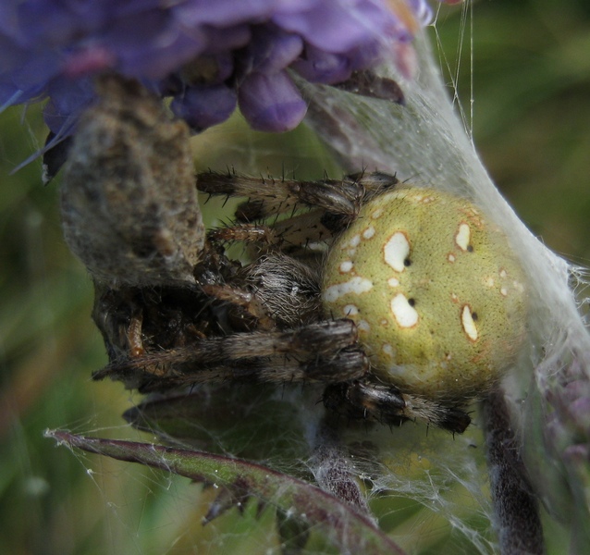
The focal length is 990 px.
The spider located at column 331, row 302 measures 1.1 centimeters across.
Measured end to end, the spider located at column 331, row 302 is approximately 2.1 centimeters.
